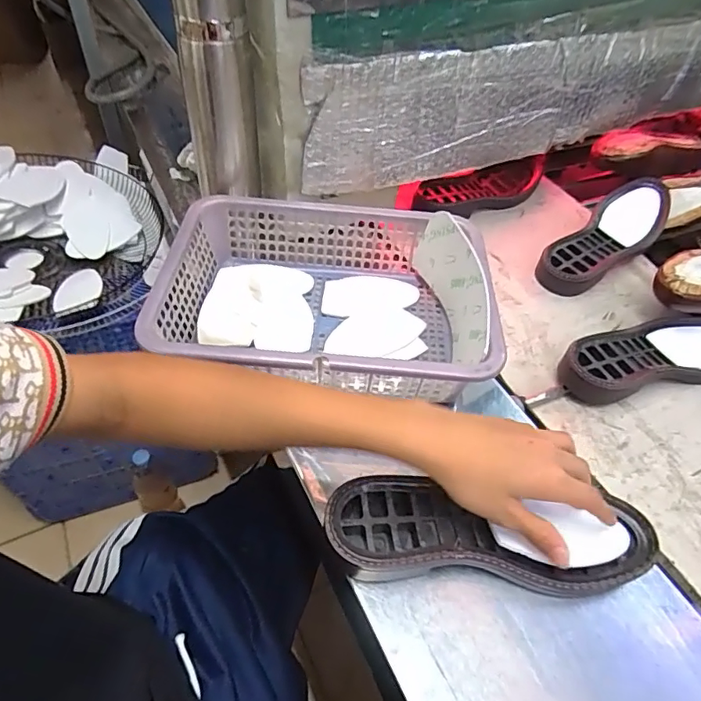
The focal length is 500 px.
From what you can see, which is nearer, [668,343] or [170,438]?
[170,438]

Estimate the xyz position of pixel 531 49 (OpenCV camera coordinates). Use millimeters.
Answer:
(211, -351, 581)

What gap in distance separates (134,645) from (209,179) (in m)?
0.469

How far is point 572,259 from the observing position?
65.2 centimetres

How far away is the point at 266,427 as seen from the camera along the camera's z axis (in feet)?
1.144

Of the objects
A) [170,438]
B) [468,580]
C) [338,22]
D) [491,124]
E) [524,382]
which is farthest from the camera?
[491,124]

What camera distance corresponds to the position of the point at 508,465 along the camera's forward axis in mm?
351

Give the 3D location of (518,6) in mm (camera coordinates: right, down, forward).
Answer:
(184, -377, 546)

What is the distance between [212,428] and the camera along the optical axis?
0.347 m

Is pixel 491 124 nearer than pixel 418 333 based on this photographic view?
No

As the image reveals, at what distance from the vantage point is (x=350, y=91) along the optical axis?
0.530 m

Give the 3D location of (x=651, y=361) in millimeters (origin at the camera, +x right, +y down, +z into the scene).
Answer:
(343, 12, 568)

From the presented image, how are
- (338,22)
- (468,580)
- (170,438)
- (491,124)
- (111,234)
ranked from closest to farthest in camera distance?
(170,438)
(468,580)
(338,22)
(491,124)
(111,234)

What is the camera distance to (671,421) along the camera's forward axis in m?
0.529

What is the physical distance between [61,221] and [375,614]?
2.585ft

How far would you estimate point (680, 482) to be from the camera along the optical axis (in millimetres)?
481

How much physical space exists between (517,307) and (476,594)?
1.208ft

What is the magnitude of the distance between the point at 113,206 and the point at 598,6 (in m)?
0.762

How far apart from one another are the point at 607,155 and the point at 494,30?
0.358 meters

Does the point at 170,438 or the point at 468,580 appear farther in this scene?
the point at 468,580

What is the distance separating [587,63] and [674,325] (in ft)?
1.123

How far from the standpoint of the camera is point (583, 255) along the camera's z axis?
662 millimetres

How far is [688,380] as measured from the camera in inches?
22.05
